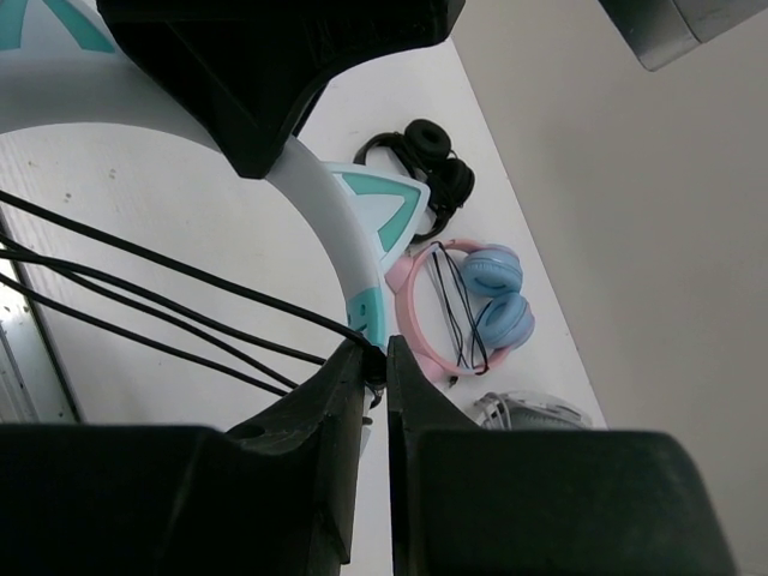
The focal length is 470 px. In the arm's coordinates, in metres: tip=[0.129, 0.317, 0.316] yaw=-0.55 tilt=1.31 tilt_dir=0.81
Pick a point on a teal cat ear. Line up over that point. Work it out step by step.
Teal cat ear: pixel (388, 203)
Going straight down, the gripper lands at: (153, 416)
Offset right in the image ≈ 0.018 m
Offset up in the image ≈ 0.068 m
Image right, in the arm's axes = (cos(yaw), sin(yaw)) = (cos(-0.55), sin(-0.55)) = (0.853, -0.523)
Image up, in the arm's axes = (-sin(yaw), cos(yaw)) = (0.523, 0.853)
Move = offset right × image right + offset up × image up = 0.018 × (0.853, -0.523) + 0.068 × (0.523, 0.853) = (0.051, 0.049) m
New position = tip + move = (0.129, 0.317) + (0.051, 0.049) = (0.180, 0.366) m
Distance to move = √(0.051² + 0.049²) = 0.071 m
Lined up before the move (within 0.02 m)? 0.071 ≥ 0.02, so no
